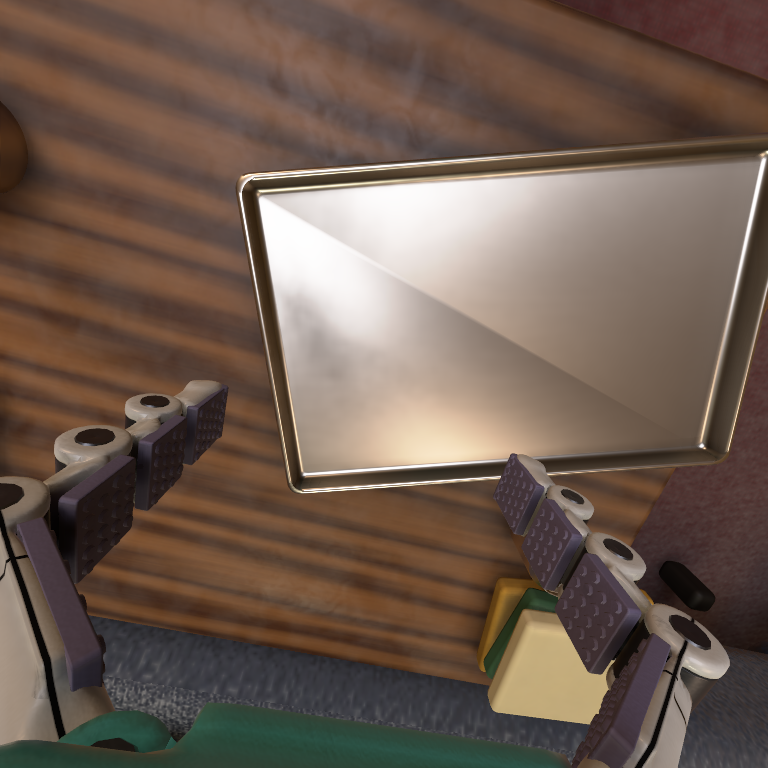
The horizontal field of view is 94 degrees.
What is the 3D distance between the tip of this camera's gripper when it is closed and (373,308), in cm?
26.3

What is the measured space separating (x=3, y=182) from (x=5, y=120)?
53 mm

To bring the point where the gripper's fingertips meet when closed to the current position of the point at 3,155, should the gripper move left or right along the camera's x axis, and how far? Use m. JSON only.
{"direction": "left", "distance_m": 0.337}

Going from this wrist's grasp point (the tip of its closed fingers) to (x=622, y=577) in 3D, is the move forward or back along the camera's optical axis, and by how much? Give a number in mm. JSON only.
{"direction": "back", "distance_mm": 55}

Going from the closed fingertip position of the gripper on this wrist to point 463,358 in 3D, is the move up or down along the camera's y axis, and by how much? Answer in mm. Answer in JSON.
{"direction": "up", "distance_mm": 53}

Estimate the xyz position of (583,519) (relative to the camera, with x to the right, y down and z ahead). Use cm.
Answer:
(6.6, 4.5, 11.9)

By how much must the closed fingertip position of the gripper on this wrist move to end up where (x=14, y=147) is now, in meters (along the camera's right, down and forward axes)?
(-0.335, -0.243, 0.184)

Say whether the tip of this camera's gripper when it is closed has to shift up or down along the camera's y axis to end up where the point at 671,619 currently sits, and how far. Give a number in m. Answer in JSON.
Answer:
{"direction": "down", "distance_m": 0.029}

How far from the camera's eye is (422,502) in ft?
1.551

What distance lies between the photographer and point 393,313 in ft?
1.280

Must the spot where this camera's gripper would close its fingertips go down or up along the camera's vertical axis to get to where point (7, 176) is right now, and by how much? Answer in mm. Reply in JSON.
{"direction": "up", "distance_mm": 220}

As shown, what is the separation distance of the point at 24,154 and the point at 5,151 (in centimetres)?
2.0

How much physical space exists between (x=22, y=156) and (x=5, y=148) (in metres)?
0.018

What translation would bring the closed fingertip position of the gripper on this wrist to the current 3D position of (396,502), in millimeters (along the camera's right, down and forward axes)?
(23, 131, 325)

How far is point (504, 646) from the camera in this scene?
1.585 ft

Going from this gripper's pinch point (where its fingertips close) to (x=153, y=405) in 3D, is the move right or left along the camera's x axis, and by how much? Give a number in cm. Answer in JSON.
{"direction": "left", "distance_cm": 6.3}

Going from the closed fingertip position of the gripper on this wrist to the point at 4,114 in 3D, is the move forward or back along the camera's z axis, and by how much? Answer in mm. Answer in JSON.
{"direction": "forward", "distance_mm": 178}

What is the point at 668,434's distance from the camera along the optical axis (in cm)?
43.9

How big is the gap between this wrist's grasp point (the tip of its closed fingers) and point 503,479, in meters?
0.058

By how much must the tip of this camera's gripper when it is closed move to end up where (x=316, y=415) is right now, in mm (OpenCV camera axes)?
(-74, 13, 277)
